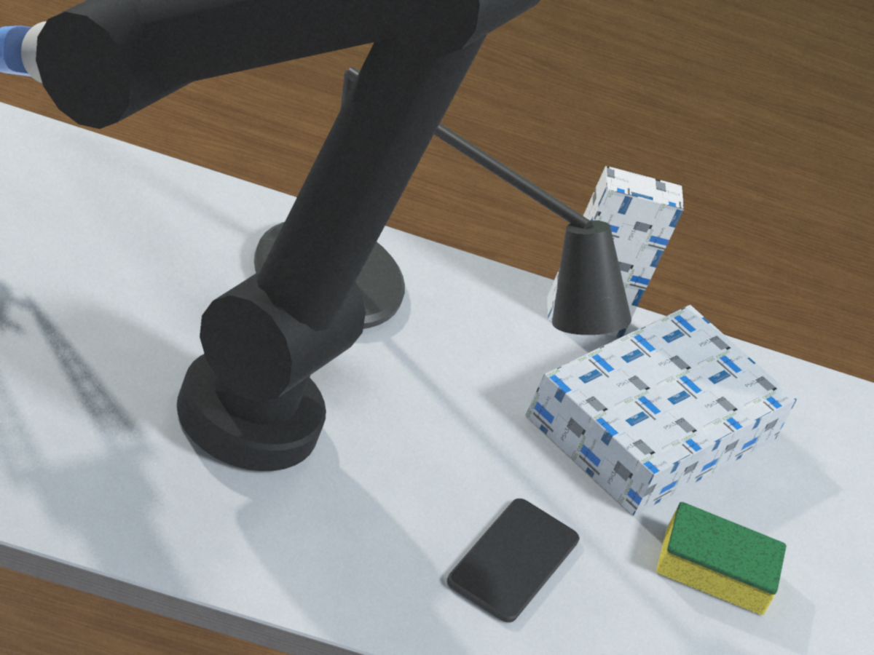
<question>Depth of the box near (x=660, y=408) from the viewer?</question>
<answer>Estimated at 2.81 m.</answer>
<question>How far apart are point (x=690, y=437) and the phone near (x=513, y=560) in real space, point to point?</question>
<answer>approx 0.24 m</answer>
<question>is the phone near (x=513, y=560) further away than 5 m from cam</question>
<answer>no</answer>
<question>Report the depth value at the sponge near (x=722, y=558).</question>
<answer>The camera is 2.71 m from the sponge near (x=722, y=558).</answer>
<question>Distance of point (x=260, y=436) from the lens?</question>
<answer>Somewhere near 2.64 m.</answer>
<question>For this image, determine the depth of point (x=192, y=431).</question>
<answer>2.65 m.</answer>
<question>what depth is point (x=807, y=354) at</question>
<answer>Somewhere near 4.37 m.</answer>
<question>Work out how far point (x=528, y=524) is from the camera's viewpoint.</question>
<answer>2.71 m, roughly.</answer>
